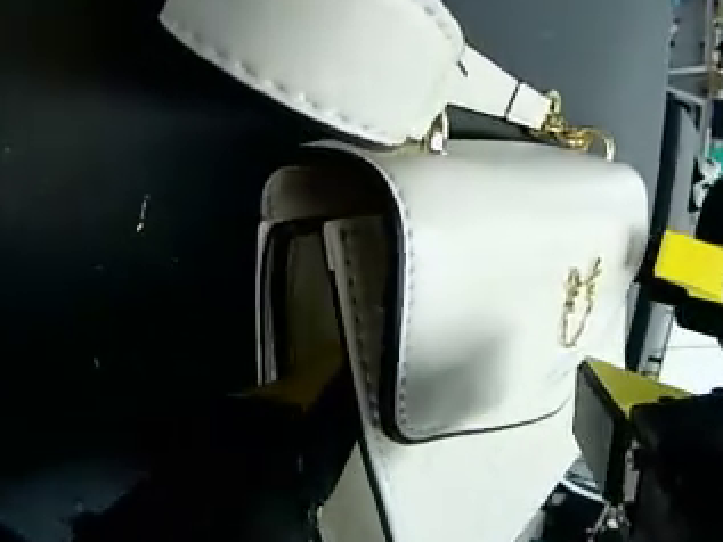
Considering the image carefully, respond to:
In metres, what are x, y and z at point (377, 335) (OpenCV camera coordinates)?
(0.003, 0.012, 0.089)

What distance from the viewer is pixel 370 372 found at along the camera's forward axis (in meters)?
0.09

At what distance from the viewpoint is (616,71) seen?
1.071 ft

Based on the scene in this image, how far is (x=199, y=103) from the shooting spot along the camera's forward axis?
0.297ft

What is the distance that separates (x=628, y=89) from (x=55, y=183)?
1.468 feet

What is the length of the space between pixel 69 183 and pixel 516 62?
0.591ft

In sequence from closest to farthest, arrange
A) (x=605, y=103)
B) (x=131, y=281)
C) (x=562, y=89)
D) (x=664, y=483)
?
(x=664, y=483)
(x=131, y=281)
(x=562, y=89)
(x=605, y=103)

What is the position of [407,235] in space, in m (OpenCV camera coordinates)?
(0.008, -0.006, 0.084)

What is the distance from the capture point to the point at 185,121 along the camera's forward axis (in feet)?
0.29

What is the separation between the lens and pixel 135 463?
96mm

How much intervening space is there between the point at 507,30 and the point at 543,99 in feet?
0.16

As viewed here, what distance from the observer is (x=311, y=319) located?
108 mm

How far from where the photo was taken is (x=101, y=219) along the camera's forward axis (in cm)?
8.2

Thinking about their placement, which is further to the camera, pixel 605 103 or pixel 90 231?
pixel 605 103

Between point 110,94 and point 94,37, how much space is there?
11mm

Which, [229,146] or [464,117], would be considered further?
[464,117]

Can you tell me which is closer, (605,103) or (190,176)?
(190,176)

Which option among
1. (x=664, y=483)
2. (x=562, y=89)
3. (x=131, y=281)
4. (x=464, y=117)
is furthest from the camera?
(x=562, y=89)

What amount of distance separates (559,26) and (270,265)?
0.21 m

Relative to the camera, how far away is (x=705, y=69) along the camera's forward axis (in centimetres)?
320.0

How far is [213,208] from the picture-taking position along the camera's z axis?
10.0 cm

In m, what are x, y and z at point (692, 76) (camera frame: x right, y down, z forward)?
(2.912, -1.691, 3.303)
